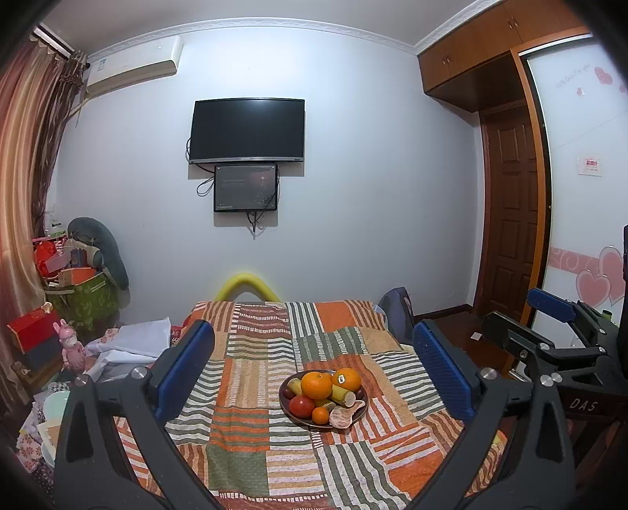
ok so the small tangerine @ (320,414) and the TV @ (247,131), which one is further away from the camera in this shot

TV

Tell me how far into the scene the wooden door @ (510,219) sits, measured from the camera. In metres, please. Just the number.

1.57

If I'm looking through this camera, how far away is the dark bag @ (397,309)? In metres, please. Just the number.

1.60

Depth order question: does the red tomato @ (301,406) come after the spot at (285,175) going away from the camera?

nope

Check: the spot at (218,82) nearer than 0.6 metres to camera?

nope

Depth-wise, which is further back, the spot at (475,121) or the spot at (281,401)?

spot at (475,121)

